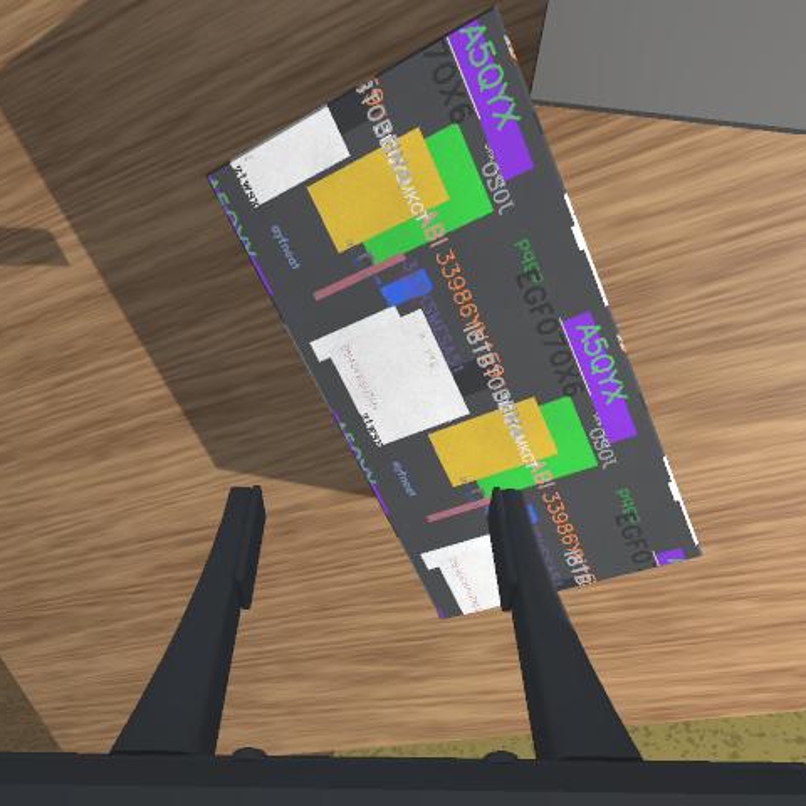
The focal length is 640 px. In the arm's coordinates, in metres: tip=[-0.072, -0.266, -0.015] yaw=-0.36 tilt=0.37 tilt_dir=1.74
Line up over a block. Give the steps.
Block: pixel (714, 61)
Spot straight below the gripper: (406, 420)
Gap right in the picture: about 0.073 m
Gap up in the picture: about 0.095 m
Picture right, in the arm's axes = (cos(yaw), sin(yaw)) = (cos(-0.36), sin(-0.36)) = (0.936, -0.352)
Picture up, in the arm's axes = (-sin(yaw), cos(yaw)) = (0.352, 0.936)
Move = gap right * picture right + gap up * picture up = 0.073 * (0.936, -0.352) + 0.095 * (0.352, 0.936) = (0.102, 0.063) m
Target = tip + move = (-0.072, -0.266) + (0.102, 0.063) = (0.030, -0.203) m
Distance to move = sqrt(0.102^2 + 0.063^2) = 0.120 m
Lined up already (within 0.02 m)? 0.120 >= 0.02, so no
